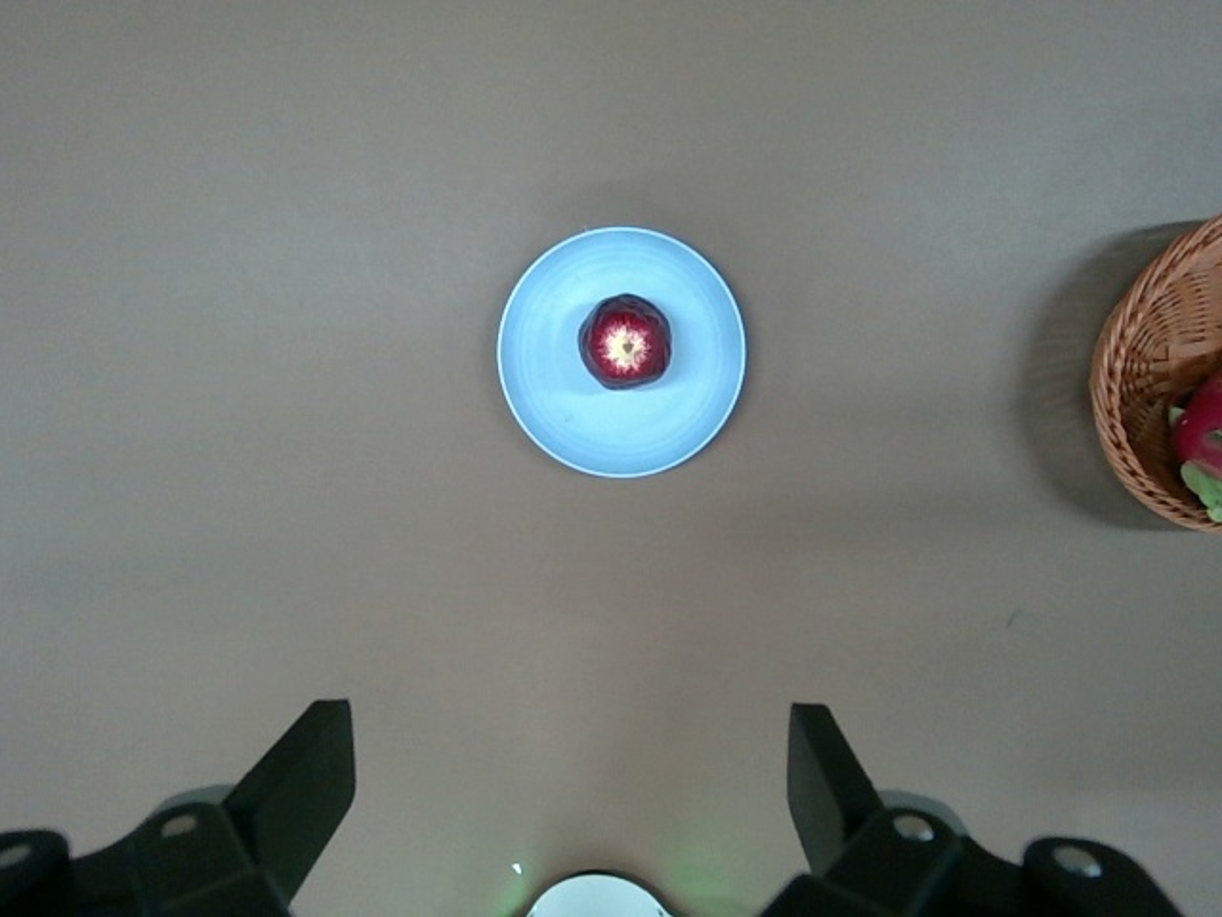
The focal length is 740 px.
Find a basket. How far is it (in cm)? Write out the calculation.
Location: (1159, 342)
Edges: (1156, 260), (1156, 511)
Size in the image = 511 - 260 = 251 px
Physical size: about 18.9 cm
Depth = focal length * physical size / size in the image = 740 * 18.9 / 251 = 55.7 cm
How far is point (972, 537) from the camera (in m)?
0.64
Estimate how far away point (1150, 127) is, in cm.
56.7
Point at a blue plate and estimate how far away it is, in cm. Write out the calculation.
Location: (631, 430)
Edges: (622, 228), (622, 476)
Size in the image = 476 - 228 = 248 px
Physical size: about 19.9 cm
Depth = focal length * physical size / size in the image = 740 * 19.9 / 248 = 59.4 cm
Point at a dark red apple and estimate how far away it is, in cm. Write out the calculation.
Location: (625, 333)
Edges: (624, 295), (624, 388)
Size in the image = 388 - 295 = 93 px
Physical size: about 6.8 cm
Depth = focal length * physical size / size in the image = 740 * 6.8 / 93 = 54.1 cm
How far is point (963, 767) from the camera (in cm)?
68.3
